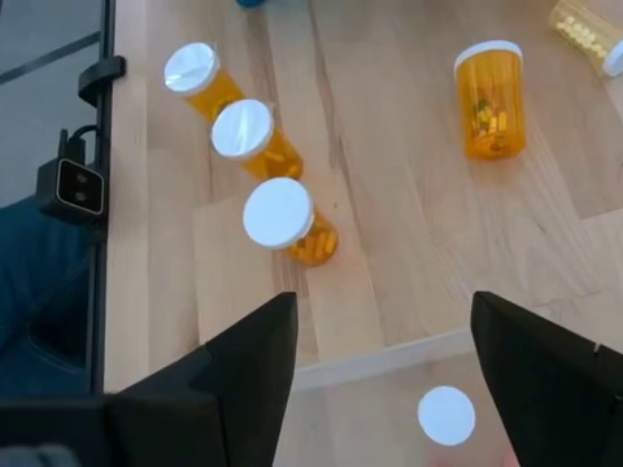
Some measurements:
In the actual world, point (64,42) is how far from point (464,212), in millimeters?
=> 2369
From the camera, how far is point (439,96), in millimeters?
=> 315
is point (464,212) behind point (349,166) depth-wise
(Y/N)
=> N
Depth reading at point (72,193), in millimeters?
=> 372
